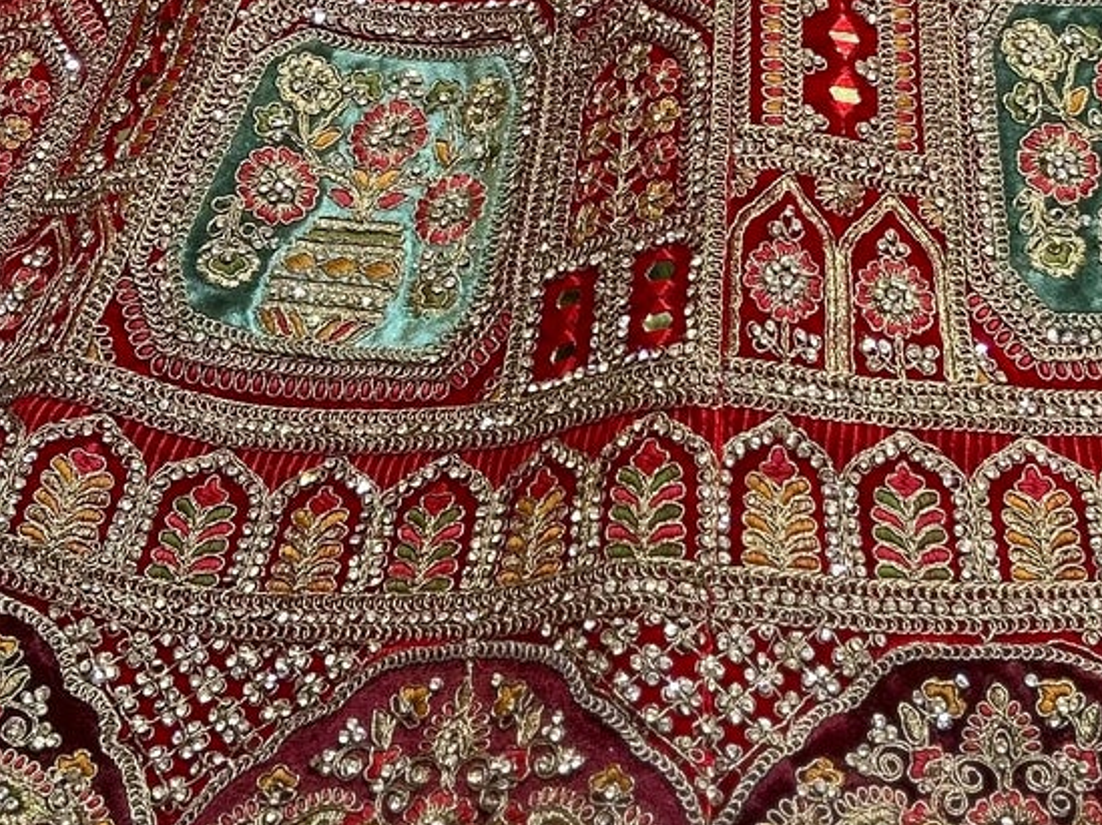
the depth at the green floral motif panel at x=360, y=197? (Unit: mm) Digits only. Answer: 1529
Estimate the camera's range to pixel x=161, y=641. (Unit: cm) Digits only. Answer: 143.9
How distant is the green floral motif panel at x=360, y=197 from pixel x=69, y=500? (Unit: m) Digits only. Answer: 0.157
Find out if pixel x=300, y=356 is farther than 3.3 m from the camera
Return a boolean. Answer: false
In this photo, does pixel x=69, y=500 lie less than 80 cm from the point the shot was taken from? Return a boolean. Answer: false
